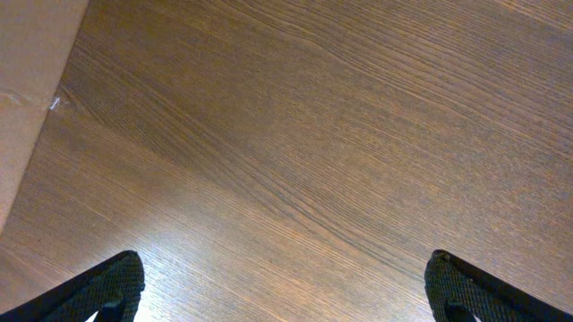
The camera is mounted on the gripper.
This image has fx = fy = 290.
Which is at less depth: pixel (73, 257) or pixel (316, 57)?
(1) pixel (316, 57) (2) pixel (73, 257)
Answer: (1) pixel (316, 57)
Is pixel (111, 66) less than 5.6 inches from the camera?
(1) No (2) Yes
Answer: (1) No
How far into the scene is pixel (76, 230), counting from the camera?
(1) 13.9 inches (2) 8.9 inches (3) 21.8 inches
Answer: (1) 13.9 inches
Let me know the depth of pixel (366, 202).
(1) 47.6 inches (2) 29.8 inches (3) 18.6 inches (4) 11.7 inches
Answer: (4) 11.7 inches
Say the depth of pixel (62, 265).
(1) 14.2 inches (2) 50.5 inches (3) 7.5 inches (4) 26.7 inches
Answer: (1) 14.2 inches
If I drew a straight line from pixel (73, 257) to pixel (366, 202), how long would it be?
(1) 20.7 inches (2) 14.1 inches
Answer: (2) 14.1 inches
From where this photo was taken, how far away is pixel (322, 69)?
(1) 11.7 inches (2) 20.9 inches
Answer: (1) 11.7 inches
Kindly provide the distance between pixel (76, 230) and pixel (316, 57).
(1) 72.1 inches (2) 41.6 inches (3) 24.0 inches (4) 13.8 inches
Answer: (4) 13.8 inches
